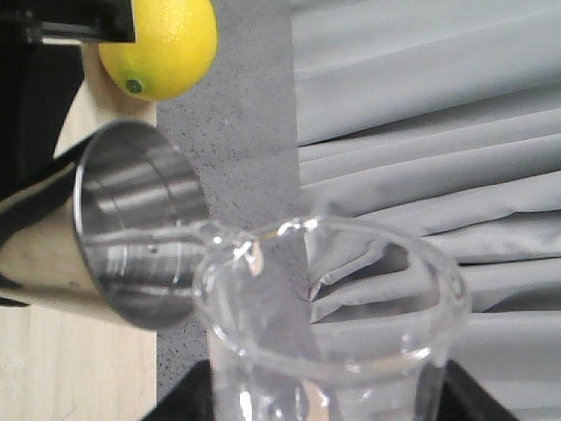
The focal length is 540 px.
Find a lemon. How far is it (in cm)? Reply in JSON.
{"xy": [158, 66], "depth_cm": 28.7}
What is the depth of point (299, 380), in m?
0.074
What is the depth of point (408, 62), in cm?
67.1
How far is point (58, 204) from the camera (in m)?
0.116
